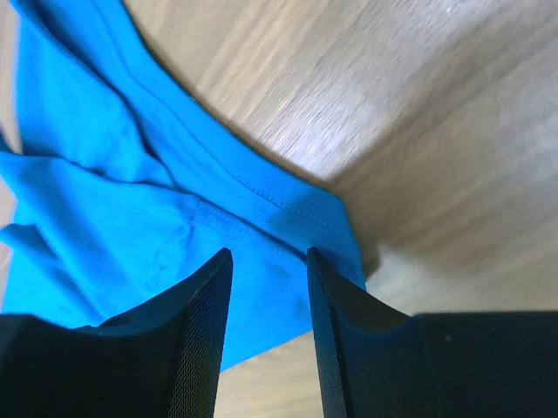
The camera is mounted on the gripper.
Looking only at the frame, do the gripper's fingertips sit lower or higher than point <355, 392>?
Higher.
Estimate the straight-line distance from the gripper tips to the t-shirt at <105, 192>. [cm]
Approximately 13.0cm.
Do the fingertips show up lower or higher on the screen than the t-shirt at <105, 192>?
Lower.
